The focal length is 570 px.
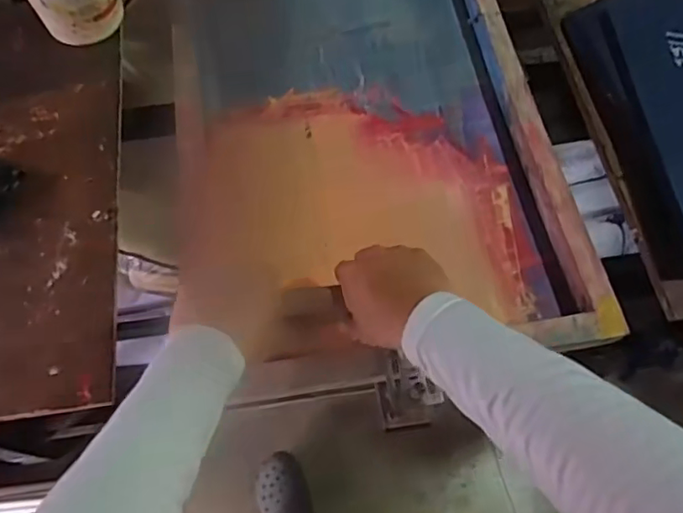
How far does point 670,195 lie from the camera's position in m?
0.648

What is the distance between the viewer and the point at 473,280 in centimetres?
65.7

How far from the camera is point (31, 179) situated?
0.693m

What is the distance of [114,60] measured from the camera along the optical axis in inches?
31.52

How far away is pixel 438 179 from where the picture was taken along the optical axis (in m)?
0.710

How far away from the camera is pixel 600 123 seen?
0.740m

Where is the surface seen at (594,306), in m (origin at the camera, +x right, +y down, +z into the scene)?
(0.266, 0.052, 0.601)

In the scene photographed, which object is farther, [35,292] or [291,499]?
[291,499]

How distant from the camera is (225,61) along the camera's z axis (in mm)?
774

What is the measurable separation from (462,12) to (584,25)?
173 mm

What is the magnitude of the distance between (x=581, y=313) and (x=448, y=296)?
20.7cm

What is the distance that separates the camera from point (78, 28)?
0.774 metres

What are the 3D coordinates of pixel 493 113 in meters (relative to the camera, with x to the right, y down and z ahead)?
(0.204, -0.191, 0.755)

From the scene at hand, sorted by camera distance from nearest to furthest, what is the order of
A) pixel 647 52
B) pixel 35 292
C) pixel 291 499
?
pixel 35 292 → pixel 647 52 → pixel 291 499

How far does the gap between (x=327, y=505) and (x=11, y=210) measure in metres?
1.048

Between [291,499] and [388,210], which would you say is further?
[291,499]

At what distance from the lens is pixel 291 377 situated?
0.588 m

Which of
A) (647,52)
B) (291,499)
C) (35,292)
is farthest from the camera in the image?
(291,499)

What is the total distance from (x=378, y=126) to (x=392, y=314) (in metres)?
0.336

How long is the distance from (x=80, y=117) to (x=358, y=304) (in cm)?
49.7

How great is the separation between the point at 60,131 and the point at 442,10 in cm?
56.3

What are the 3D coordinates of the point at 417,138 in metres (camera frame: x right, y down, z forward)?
(0.098, -0.152, 0.729)
